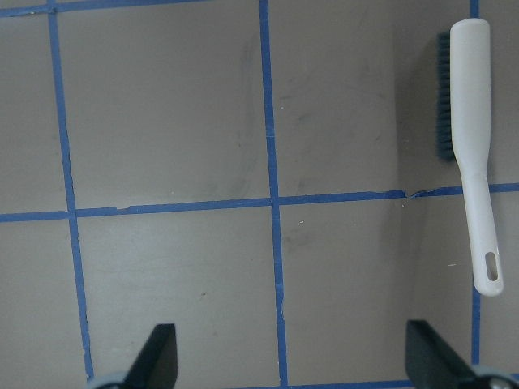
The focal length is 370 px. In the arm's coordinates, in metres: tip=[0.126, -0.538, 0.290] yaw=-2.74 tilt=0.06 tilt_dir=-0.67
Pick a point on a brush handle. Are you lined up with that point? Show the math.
Brush handle: at (471, 32)
Spot straight below the gripper: (278, 231)
Error right in the picture ≈ 0.193 m
Error up in the picture ≈ 0.207 m
Picture right, in the arm's axes = (cos(yaw), sin(yaw)) = (cos(-2.74), sin(-2.74)) = (-0.920, -0.391)
Picture up, in the arm's axes = (-sin(yaw), cos(yaw)) = (0.391, -0.920)
Move = error right * picture right + error up * picture up = 0.193 * (-0.920, -0.391) + 0.207 * (0.391, -0.920) = (-0.097, -0.266) m
Target = tip + move = (0.126, -0.538) + (-0.097, -0.266) = (0.029, -0.804) m
Length of the move = sqrt((-0.097)^2 + (-0.266)^2) = 0.283 m
Lined up (within 0.02 m)? 0.283 >= 0.02, so no
